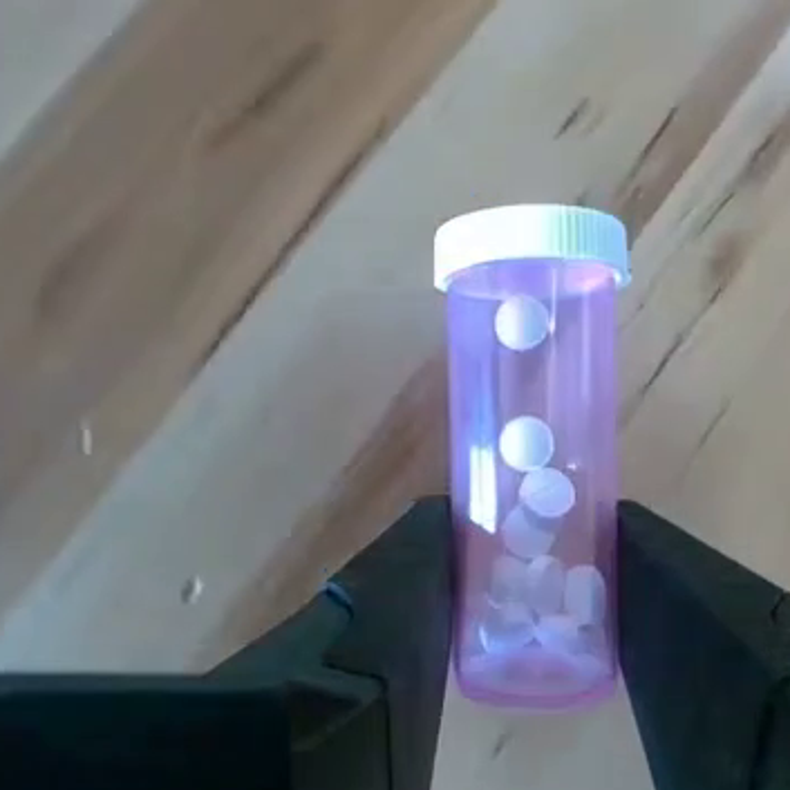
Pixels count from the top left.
distance camera to the magenta bottle at x=531, y=258: 4 inches
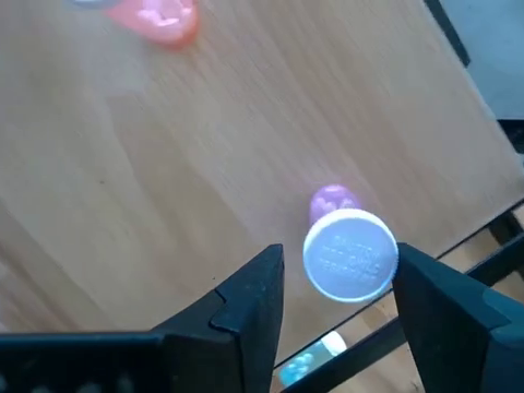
distance camera to the white cap at x=349, y=247: 4 inches
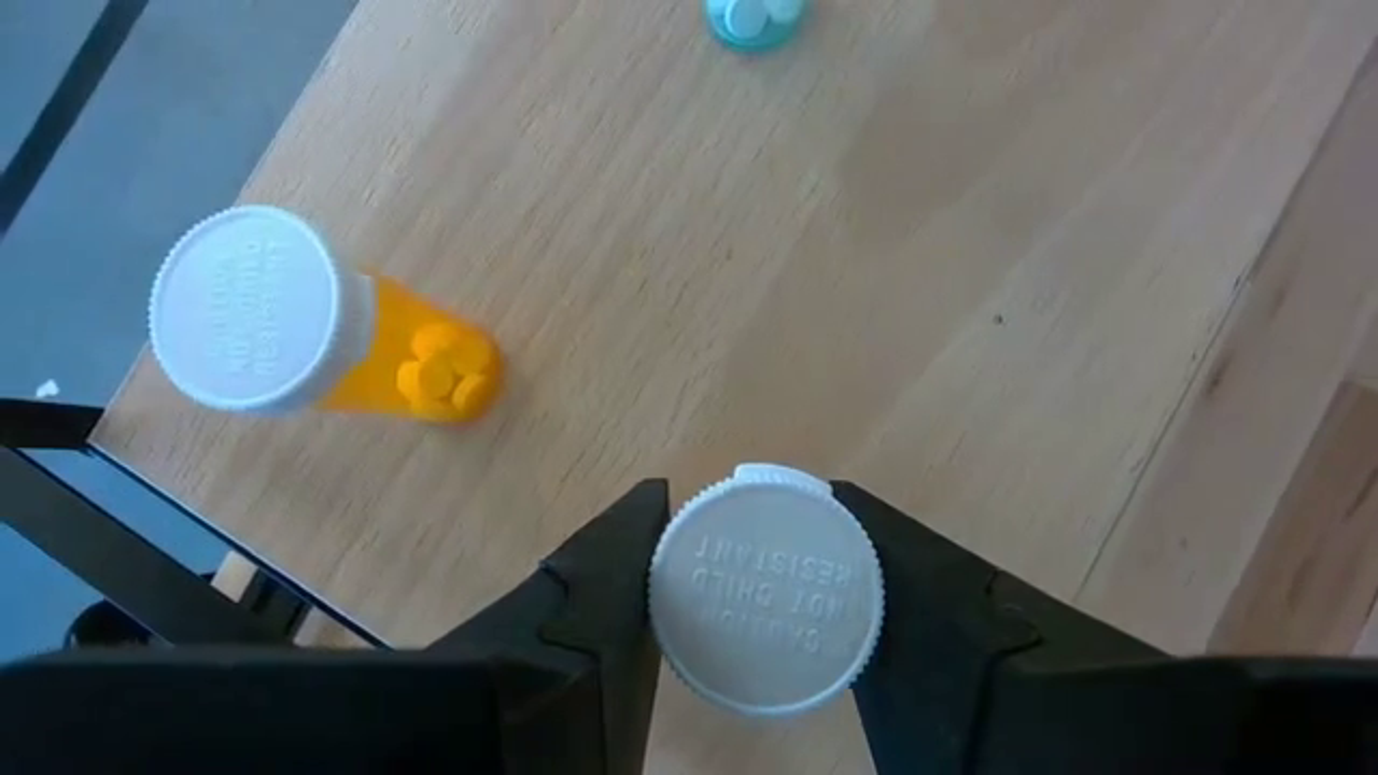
distance camera to the white cap at x=767, y=588: 3 inches
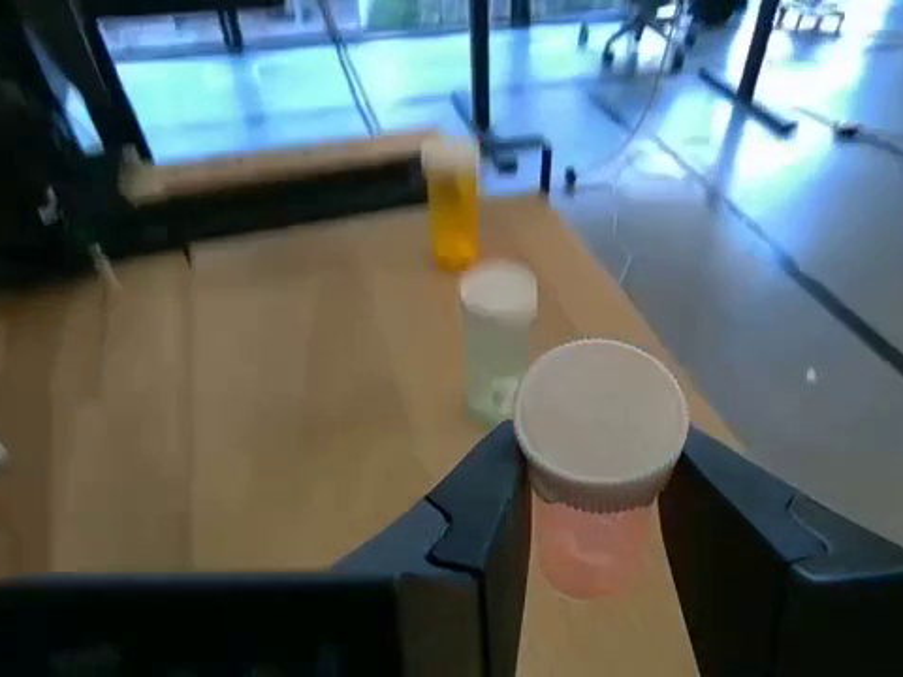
distance camera to the cap at x=601, y=405: 3 inches
